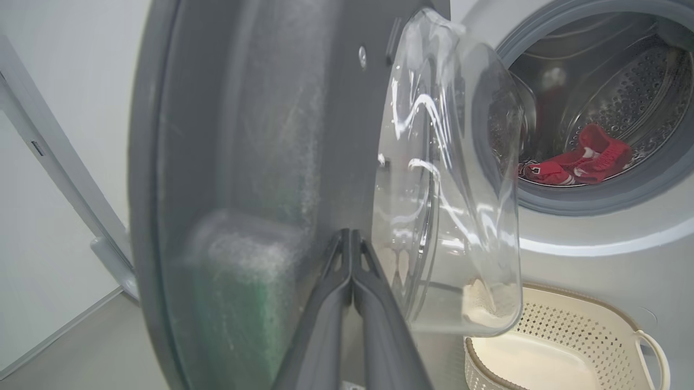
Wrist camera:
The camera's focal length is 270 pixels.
Could you estimate how far the spot at (139,340) is from the camera? Say it as you would aloud. Six hundred five millimetres
What's the depth of the spot at (560,70) in this frame? Say it as you would aloud. Five hundred fifty-eight millimetres
Now determine: the spot at (102,341) or the spot at (627,176), which is farther from the camera? The spot at (102,341)
Can you tell how far the spot at (553,283) is from the camera? Say it as you would aloud. Four hundred seventy-seven millimetres
Give the 3D distance separating the spot at (582,162) and the spot at (560,70). Say it as you would aloud. Two hundred sixty-two millimetres
